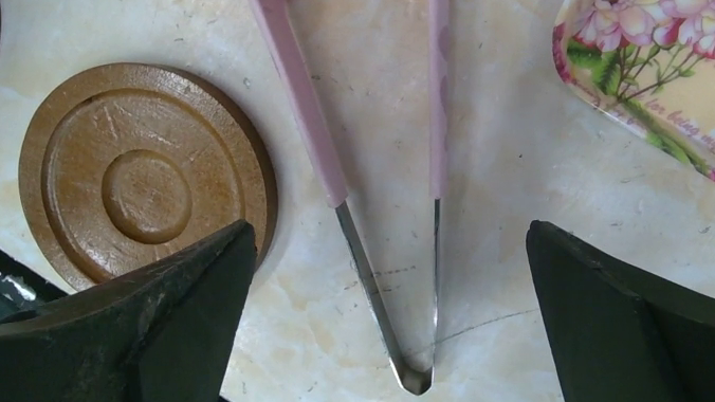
* **L/R of the floral tray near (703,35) w.r.t. gripper:** Right
* **the floral tray depth along approach from the fingertips:** 5.7 cm
